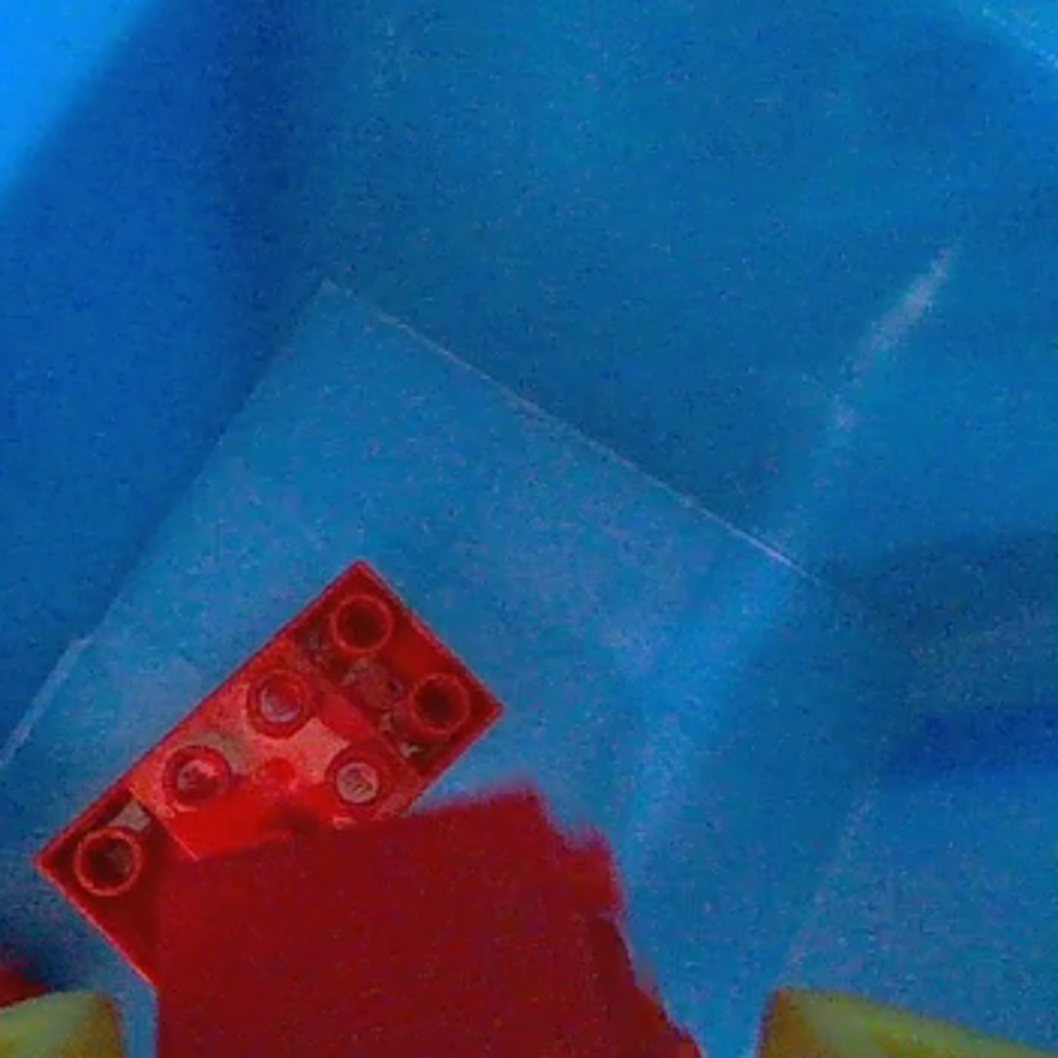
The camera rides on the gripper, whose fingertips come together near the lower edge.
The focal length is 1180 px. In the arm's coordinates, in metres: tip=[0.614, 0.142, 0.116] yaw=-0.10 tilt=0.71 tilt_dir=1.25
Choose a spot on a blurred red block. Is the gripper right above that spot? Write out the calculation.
Blurred red block: pixel (392, 1035)
Spot straight below the gripper: (418, 1035)
Error right in the image ≈ -0.002 m
Error up in the image ≈ 0.000 m
Image right, in the arm's axes = (cos(yaw), sin(yaw)) = (cos(-0.10), sin(-0.10)) = (0.995, -0.100)
Image up, in the arm's axes = (-sin(yaw), cos(yaw)) = (0.100, 0.995)
Move = error right × image right + error up × image up = -0.002 × (0.995, -0.100) + 0.000 × (0.100, 0.995) = (-0.002, 0.000) m
Target = tip + move = (0.614, 0.142) + (-0.002, 0.000) = (0.612, 0.142) m
Length of the move = √((-0.002)² + 0.000²) = 0.002 m
Lined up (within 0.02 m)? 0.002 < 0.02, so yes
